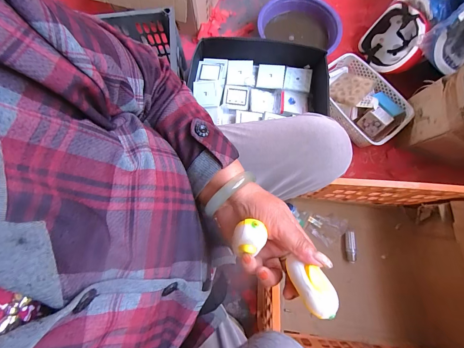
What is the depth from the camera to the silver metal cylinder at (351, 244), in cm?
73.4
